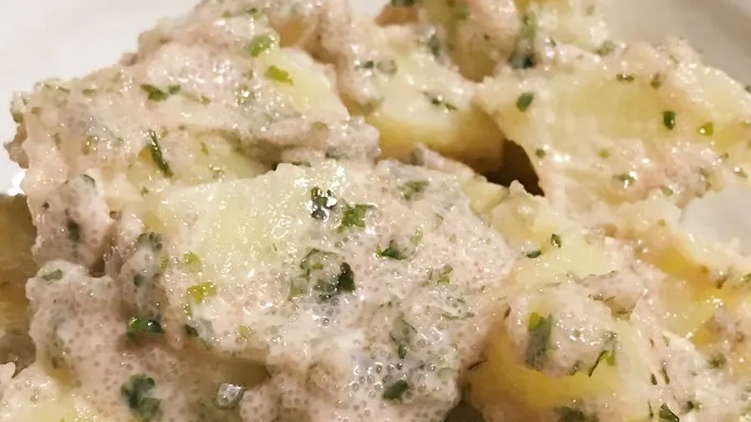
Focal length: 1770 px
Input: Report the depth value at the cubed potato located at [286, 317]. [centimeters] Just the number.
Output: 18
